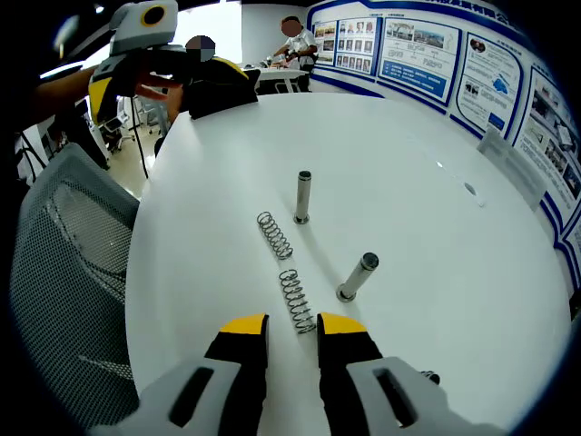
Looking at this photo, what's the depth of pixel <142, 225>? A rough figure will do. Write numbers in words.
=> Nineteen centimetres
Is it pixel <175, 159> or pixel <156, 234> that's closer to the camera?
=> Pixel <156, 234>
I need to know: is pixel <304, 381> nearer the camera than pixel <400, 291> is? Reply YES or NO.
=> YES
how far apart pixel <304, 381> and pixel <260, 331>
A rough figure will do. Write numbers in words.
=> Six centimetres
